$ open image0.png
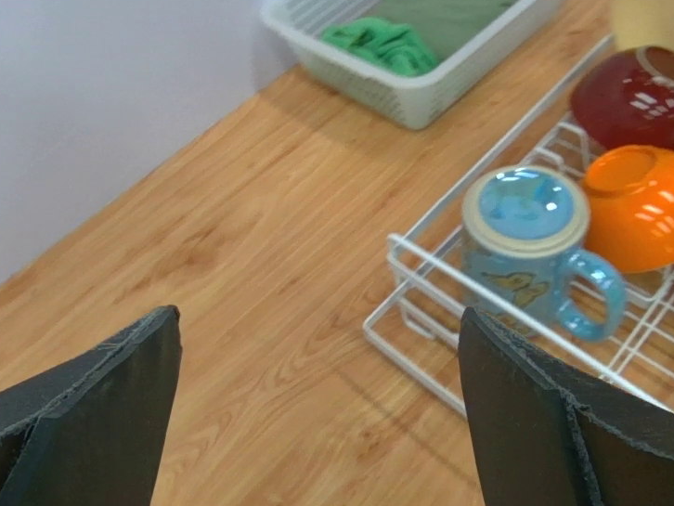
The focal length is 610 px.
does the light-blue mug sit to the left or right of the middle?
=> Right
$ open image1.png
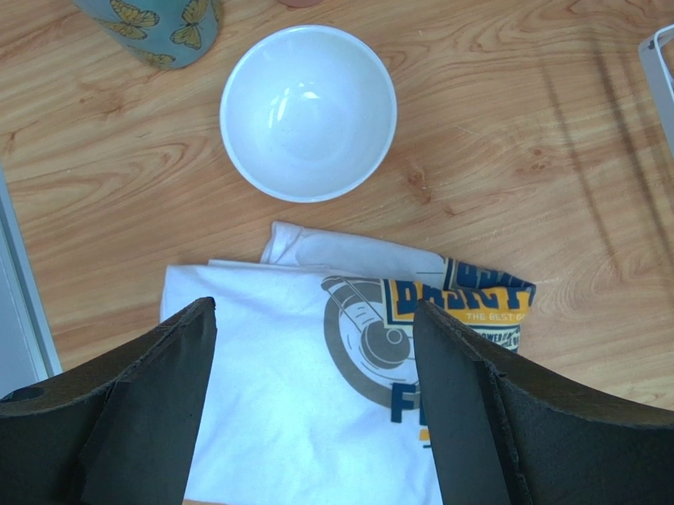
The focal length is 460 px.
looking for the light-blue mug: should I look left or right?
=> Left
